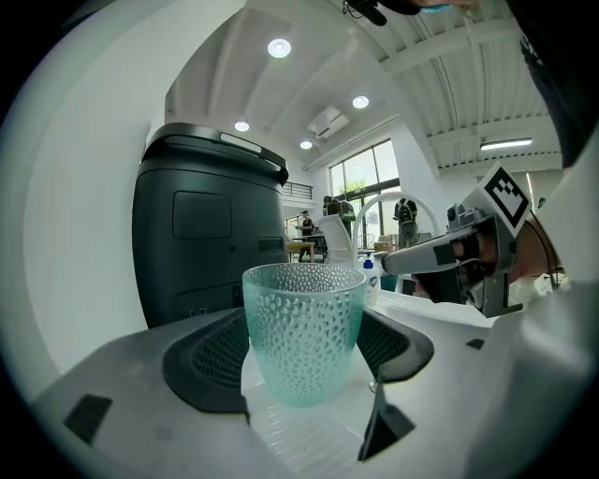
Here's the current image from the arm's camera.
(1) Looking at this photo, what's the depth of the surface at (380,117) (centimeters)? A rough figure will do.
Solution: 355 cm
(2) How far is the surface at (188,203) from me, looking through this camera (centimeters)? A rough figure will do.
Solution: 29 cm
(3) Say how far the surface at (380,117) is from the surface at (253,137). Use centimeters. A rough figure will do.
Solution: 477 cm
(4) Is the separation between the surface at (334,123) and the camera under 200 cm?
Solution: no
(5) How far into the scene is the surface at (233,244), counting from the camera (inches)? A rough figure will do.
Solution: 15 in
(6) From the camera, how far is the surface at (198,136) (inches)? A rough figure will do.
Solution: 10 in
